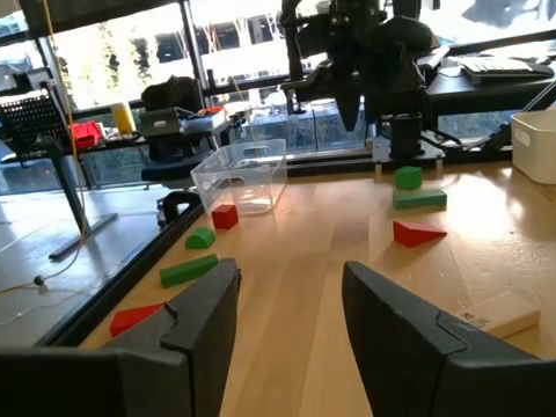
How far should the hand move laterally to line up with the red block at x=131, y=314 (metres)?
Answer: left by 0.145 m
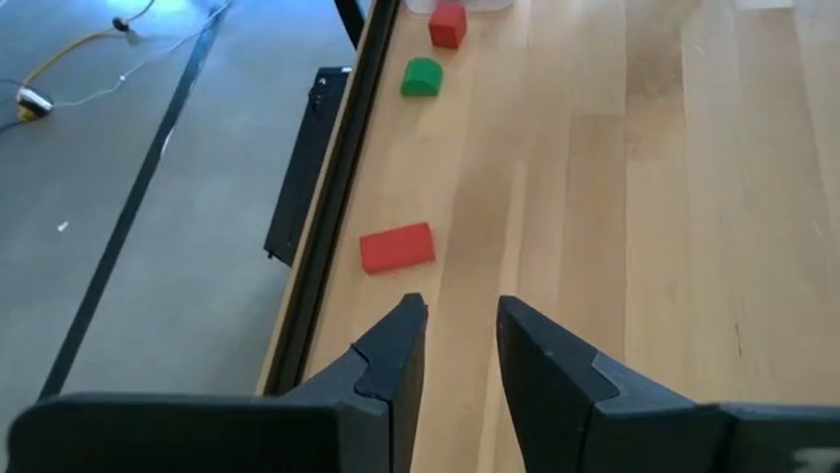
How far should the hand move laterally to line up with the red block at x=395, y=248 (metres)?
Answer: left by 0.035 m
